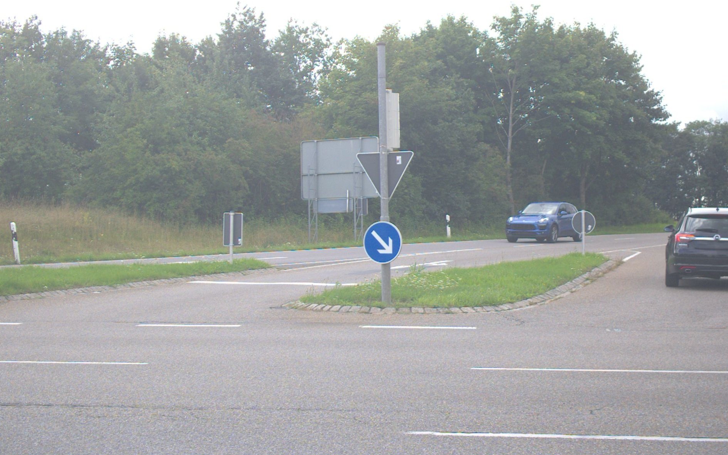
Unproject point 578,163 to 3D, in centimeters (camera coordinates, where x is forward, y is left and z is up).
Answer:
(7369, -1196, 354)

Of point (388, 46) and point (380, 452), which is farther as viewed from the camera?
point (388, 46)

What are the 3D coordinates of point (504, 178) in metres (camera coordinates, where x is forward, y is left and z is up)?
(66.06, -7.03, 2.40)

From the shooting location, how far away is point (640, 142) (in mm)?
77632

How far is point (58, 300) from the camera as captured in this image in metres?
21.2

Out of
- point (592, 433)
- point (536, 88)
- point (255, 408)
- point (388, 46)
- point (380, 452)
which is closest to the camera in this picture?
point (380, 452)

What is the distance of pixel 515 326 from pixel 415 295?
3.13m

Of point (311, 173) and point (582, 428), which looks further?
point (311, 173)

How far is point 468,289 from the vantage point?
20823mm

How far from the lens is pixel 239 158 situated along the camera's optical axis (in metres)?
48.9

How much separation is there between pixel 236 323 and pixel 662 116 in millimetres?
62009

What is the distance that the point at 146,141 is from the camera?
48.3 metres

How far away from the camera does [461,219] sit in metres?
52.2

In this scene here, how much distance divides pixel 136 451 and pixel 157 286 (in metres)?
16.9

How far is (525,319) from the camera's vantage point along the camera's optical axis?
17453 mm

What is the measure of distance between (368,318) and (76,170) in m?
40.4

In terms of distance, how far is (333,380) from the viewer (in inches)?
451

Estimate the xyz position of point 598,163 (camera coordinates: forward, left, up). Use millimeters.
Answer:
(75729, -13412, 3654)

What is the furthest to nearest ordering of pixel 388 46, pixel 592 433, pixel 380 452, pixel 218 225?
1. pixel 388 46
2. pixel 218 225
3. pixel 592 433
4. pixel 380 452

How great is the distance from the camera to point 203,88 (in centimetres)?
5342

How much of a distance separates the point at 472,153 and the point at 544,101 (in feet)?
34.9

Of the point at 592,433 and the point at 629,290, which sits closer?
the point at 592,433

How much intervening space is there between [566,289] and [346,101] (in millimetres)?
36075
